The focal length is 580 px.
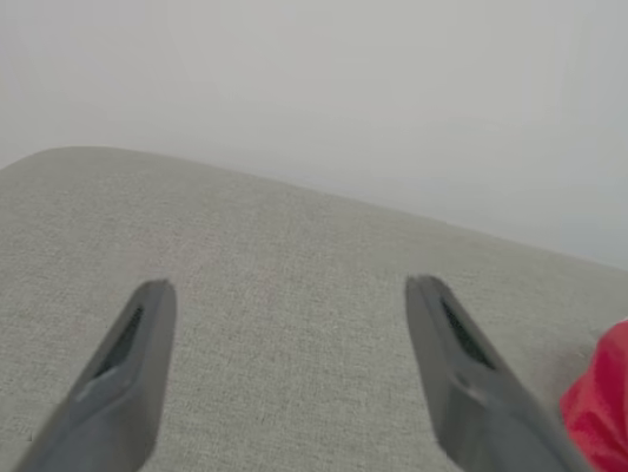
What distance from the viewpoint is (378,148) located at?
62.0 centimetres

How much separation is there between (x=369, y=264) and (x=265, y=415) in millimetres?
137

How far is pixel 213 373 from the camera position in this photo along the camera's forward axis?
0.292 metres

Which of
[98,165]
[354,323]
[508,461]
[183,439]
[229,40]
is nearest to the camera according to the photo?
[508,461]

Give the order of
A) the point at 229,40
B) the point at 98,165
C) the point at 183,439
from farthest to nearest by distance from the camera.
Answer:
1. the point at 229,40
2. the point at 98,165
3. the point at 183,439

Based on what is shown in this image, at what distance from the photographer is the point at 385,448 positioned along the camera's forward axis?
0.271 meters

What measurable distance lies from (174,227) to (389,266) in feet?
0.479

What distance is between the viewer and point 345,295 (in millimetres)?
353

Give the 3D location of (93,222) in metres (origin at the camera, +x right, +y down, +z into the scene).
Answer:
(-0.147, -0.009, 0.383)

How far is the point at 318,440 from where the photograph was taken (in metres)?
0.270

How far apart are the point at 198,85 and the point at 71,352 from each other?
1.228 feet

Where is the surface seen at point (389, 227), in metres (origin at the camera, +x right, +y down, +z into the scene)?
(0.055, -0.007, 0.423)

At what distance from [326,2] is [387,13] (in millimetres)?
58

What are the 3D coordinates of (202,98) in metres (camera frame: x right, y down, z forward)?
(-0.118, -0.146, 0.604)

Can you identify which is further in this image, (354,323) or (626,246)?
(626,246)

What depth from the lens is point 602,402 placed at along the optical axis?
29.6cm

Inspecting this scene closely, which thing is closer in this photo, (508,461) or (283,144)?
(508,461)

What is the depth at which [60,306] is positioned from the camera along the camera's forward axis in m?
0.316

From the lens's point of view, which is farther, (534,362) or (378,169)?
(378,169)

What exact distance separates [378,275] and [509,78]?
306mm

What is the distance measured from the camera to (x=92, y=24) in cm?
57.0

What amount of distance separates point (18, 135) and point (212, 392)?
19.92 inches

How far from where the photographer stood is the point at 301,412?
0.280 meters
